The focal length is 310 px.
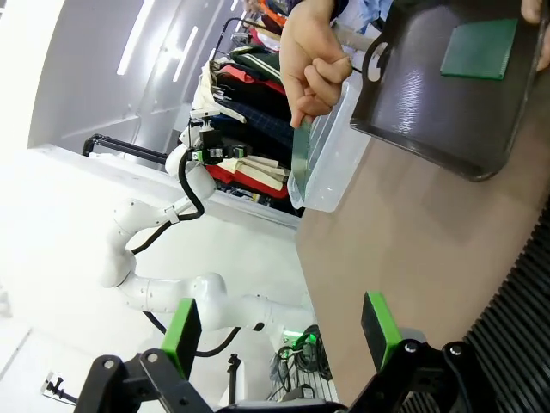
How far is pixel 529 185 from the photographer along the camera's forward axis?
253 mm

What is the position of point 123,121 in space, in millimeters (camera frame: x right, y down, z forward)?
(-1900, -1146, 3425)

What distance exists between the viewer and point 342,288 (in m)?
0.60

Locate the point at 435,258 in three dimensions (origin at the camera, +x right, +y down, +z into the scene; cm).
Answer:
(21.6, 6.0, 37.9)

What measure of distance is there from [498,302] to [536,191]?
0.12m

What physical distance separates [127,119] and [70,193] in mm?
2100

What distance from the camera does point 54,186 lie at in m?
1.78

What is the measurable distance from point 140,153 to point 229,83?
2.852 ft

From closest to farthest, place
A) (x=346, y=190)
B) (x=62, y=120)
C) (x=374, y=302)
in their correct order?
(x=374, y=302)
(x=346, y=190)
(x=62, y=120)

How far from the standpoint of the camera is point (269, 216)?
232.0 centimetres

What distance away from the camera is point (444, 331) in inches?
12.30

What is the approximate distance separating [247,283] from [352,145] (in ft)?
5.33

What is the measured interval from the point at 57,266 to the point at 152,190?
42.93 inches

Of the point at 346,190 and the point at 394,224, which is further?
the point at 346,190

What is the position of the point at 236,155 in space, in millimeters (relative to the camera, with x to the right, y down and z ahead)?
(-95, -142, 739)

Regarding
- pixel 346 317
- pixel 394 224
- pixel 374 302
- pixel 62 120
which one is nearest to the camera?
pixel 374 302

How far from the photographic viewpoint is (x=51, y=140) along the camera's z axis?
6.456 feet

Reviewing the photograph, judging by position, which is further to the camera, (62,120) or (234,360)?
(62,120)

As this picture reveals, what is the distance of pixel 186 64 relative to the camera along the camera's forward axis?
5.32 meters

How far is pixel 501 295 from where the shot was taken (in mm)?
241

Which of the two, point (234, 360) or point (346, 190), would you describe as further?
point (234, 360)

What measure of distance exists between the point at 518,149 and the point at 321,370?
2.408 feet

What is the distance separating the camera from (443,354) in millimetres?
89
